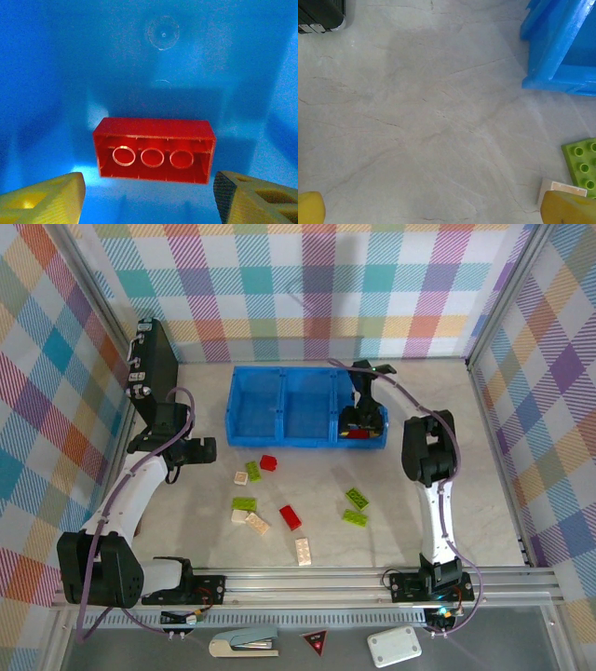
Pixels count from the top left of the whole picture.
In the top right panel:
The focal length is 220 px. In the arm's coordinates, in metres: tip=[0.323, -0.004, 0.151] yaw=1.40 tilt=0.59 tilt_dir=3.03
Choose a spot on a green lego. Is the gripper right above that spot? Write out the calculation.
Green lego: at (590, 167)
Where the gripper would land: (437, 172)
Gap right in the picture ≈ 0.148 m
Gap up in the picture ≈ 0.004 m
Picture right, in the arm's axes = (cos(yaw), sin(yaw)) = (cos(1.40), sin(1.40)) = (0.170, 0.985)
Picture up, in the arm's axes = (-sin(yaw), cos(yaw)) = (-0.985, 0.170)
Move = gap right × picture right + gap up × picture up = 0.148 × (0.170, 0.985) + 0.004 × (-0.985, 0.170) = (0.021, 0.146) m
Goal = tip + move = (0.323, -0.004) + (0.021, 0.146) = (0.344, 0.142) m
Length of the move = √(0.021² + 0.146²) = 0.148 m
Lined up (within 0.02 m)? 0.148 ≥ 0.02, so no
